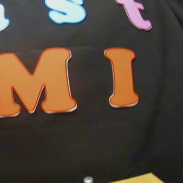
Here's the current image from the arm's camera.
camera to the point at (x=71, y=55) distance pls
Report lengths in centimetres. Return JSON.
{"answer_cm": 75.0}
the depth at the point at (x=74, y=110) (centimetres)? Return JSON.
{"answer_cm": 74.5}
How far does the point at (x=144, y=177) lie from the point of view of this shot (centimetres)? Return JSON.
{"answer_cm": 73.1}
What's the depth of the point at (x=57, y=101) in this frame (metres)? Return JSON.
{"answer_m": 0.726}
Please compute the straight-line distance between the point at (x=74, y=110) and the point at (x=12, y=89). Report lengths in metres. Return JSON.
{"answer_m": 0.289}
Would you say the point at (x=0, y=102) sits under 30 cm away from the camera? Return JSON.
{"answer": false}
